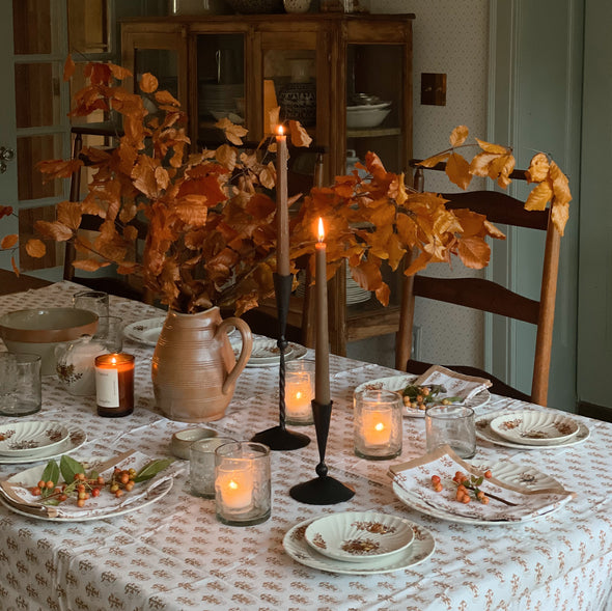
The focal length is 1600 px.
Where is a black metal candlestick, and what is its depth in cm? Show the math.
Position in the image: (280, 432)
Edges: (282, 276), (282, 448)
Size in pixels = 448 - 276 = 172 px
Physical size: about 27.6 cm
Distance = focal length * physical size / size in pixels = 1600 * 27.6 / 172 = 256.7 cm
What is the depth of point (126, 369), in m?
2.700
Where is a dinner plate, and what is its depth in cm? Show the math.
Position in the image: (494, 506)
Edges: (398, 498), (571, 494)
Size in pixels = sqrt((571 - 398)^2 + (498 - 494)^2) = 173 px
Physical size: about 24.7 cm
Distance = focal length * physical size / size in pixels = 1600 * 24.7 / 173 = 228.4 cm
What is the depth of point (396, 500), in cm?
234.3
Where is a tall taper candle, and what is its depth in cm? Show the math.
Position in the image: (321, 326)
Edges: (321, 220), (323, 405)
Size in pixels = sqrt((323 - 321)^2 + (405 - 220)^2) = 185 px
Physical size: about 26.2 cm
Distance = focal length * physical size / size in pixels = 1600 * 26.2 / 185 = 226.6 cm
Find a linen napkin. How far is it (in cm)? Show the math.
Position in the image: (493, 488)
Edges: (389, 475), (574, 496)
Size in pixels = sqrt((574 - 389)^2 + (496 - 475)^2) = 186 px
Physical size: about 26.8 cm
Distance = focal length * physical size / size in pixels = 1600 * 26.8 / 186 = 230.5 cm
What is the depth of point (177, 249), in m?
2.608
